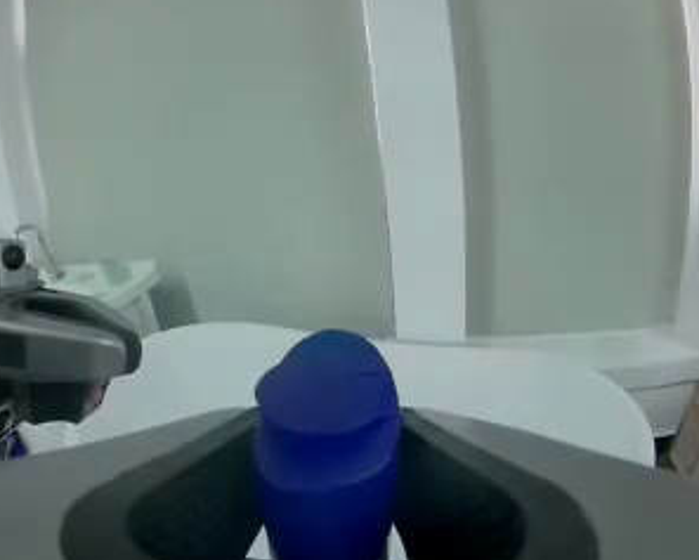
[INFO] farther from camera (the spot at (539, 417) vs the spot at (492, 235)): the spot at (492, 235)
[INFO] the spot at (615, 209) distance to camera: 96.2 cm
[INFO] the spot at (249, 93) observed depth: 98.8 cm
[INFO] the spot at (645, 362) depth value: 94.4 cm
